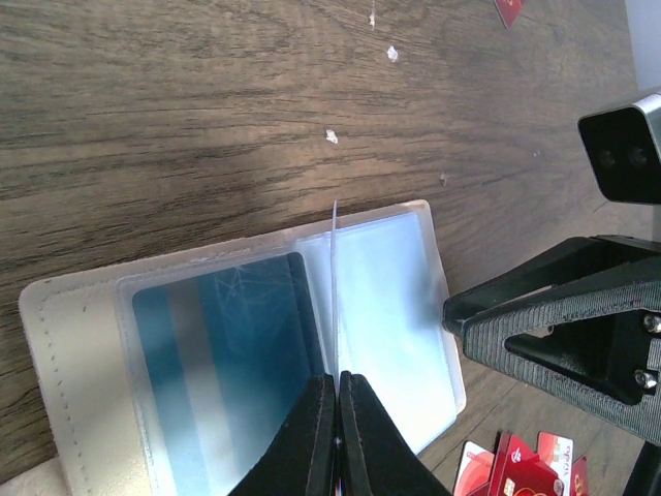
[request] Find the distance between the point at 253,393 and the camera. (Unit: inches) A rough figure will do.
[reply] 5in
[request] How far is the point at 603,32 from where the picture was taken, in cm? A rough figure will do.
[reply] 42cm
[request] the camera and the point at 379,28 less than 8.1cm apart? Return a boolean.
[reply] false
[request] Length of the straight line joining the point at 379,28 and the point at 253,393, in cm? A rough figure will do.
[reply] 17cm
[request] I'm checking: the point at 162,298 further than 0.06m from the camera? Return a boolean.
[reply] true
